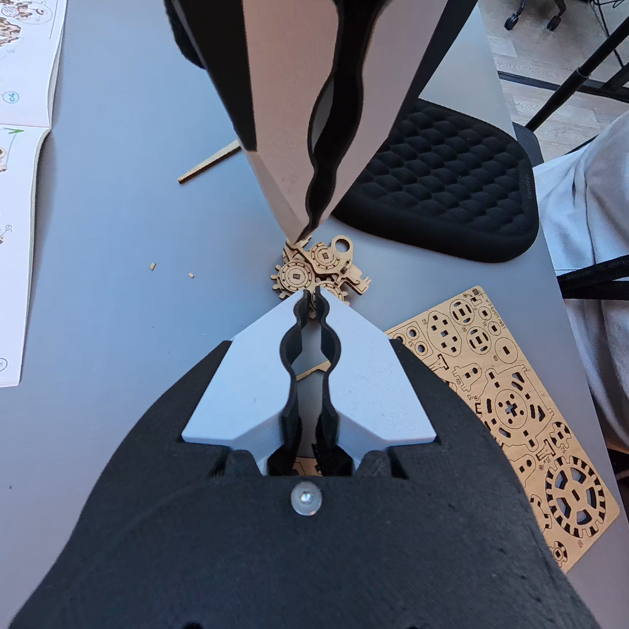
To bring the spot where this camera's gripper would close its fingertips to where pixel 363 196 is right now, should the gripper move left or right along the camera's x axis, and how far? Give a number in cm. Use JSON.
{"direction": "right", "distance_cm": 3.3}

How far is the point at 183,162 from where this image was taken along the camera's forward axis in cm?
17.4

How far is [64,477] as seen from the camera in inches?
4.67

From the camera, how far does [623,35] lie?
20.53 inches

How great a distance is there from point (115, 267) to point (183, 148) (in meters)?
0.092

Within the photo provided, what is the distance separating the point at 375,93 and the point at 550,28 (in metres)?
3.024

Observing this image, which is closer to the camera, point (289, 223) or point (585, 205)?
point (289, 223)

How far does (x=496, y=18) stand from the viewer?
175.0 cm

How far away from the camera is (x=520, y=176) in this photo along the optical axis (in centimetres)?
21.1

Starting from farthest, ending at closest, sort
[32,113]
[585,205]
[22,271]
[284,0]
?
[585,205] > [32,113] > [22,271] > [284,0]

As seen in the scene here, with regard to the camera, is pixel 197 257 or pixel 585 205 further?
pixel 585 205

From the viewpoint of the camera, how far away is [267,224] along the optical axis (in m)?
0.174

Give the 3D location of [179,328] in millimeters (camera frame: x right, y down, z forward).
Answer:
(-75, 8, 146)

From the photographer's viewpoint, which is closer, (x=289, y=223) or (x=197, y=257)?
(x=289, y=223)

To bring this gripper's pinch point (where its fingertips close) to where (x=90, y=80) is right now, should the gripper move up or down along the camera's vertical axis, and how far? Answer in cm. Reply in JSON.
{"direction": "up", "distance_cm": 14.2}

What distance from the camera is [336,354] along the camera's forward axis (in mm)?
93

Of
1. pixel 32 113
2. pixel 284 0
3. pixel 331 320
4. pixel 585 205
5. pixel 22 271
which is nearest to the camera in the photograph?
pixel 284 0

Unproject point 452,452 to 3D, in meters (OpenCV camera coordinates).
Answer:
(0.032, 0.032, 0.061)

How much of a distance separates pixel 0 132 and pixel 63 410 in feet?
0.527

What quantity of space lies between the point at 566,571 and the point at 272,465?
178mm

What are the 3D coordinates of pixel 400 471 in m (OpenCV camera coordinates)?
(0.019, 0.035, 0.059)

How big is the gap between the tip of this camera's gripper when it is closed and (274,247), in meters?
0.043

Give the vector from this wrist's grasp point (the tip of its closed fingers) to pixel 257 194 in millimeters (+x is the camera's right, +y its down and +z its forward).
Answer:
(-38, -67, 26)

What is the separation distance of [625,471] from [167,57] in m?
0.616

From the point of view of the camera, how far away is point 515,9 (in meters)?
1.813

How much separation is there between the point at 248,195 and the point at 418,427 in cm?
17.0

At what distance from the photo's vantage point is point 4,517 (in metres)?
0.111
